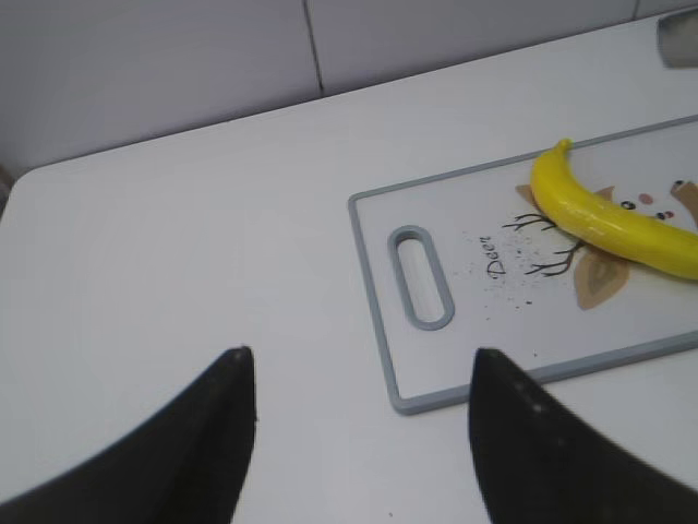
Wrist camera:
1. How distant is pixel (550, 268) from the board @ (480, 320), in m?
It's about 0.078 meters.
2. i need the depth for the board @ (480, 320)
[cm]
It's 43.2 centimeters away.
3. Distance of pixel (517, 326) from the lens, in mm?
Around 423 millimeters.
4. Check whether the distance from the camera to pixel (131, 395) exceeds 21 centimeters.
Yes
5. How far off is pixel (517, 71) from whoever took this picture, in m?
Depth: 0.640 meters.
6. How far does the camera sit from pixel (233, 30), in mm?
Its depth is about 591 millimeters.
